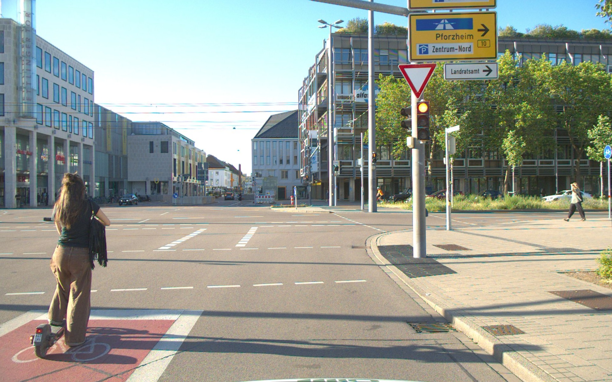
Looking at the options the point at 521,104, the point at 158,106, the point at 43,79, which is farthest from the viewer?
the point at 43,79

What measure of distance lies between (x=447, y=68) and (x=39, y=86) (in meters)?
68.2

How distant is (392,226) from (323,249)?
8311 millimetres

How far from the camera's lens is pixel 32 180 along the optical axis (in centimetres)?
6519

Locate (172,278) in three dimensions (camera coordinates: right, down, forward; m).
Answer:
(-2.34, 1.45, 8.71)

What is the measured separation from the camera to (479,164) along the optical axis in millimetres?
68018

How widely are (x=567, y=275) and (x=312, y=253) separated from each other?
220 inches

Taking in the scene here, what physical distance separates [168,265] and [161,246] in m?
3.49

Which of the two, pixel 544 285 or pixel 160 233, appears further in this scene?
pixel 160 233

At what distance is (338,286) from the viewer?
804 cm

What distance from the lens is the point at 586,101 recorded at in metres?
59.0

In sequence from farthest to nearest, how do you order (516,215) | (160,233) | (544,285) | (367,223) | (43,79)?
(43,79) > (516,215) > (367,223) > (160,233) > (544,285)

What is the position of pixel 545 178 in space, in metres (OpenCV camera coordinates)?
(33.53, -1.24, 73.63)

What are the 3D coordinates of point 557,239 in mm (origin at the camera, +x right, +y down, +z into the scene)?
(6710, 1349, 13983)

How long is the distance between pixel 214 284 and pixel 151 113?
30.2m

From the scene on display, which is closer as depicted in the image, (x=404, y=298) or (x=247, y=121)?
(x=404, y=298)

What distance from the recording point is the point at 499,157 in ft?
229

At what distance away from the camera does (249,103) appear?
112 ft

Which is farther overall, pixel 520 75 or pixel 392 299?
pixel 520 75

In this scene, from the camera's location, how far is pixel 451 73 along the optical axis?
36.3 feet

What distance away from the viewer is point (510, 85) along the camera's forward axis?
58780 millimetres

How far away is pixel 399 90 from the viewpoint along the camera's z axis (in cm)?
5715

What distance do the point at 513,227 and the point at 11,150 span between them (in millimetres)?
59289
